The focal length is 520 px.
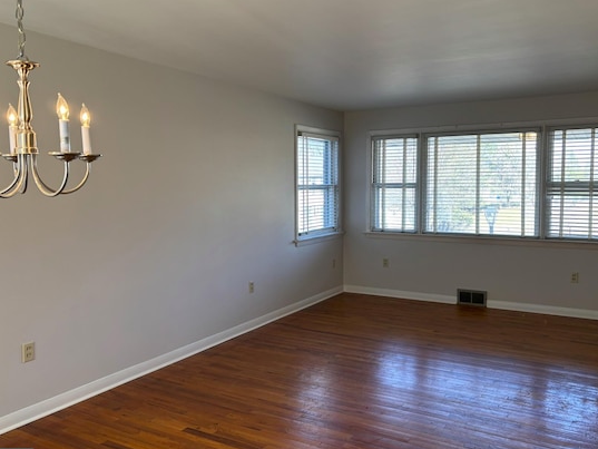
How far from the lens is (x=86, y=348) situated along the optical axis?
3.45 metres

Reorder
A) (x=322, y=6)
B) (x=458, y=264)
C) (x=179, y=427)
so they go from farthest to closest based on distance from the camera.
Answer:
(x=458, y=264) > (x=179, y=427) > (x=322, y=6)

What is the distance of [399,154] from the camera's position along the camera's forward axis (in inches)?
245

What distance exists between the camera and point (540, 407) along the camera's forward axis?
3228mm

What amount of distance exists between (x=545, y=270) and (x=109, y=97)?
4569 millimetres

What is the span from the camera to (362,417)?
3118mm

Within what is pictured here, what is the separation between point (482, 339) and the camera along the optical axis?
465cm

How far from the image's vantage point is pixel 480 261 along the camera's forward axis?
19.1ft

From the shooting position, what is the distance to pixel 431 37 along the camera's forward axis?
311cm

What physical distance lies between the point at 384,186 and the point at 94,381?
4034 millimetres

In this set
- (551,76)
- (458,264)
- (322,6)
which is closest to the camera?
(322,6)

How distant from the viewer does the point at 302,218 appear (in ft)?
19.1

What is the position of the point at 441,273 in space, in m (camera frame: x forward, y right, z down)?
(6.05, 1.66, 0.57)

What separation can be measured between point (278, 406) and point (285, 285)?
7.60 feet

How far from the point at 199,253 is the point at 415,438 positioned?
90.3 inches

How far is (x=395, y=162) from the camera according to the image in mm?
6265

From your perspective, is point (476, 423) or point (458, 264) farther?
point (458, 264)

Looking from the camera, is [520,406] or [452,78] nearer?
[520,406]

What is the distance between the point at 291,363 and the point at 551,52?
292cm

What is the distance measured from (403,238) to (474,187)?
40.5 inches

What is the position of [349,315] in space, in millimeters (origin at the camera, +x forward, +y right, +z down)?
(5491, 528, 959)

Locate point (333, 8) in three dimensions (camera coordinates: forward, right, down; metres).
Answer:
(2.59, 0.17, -1.09)
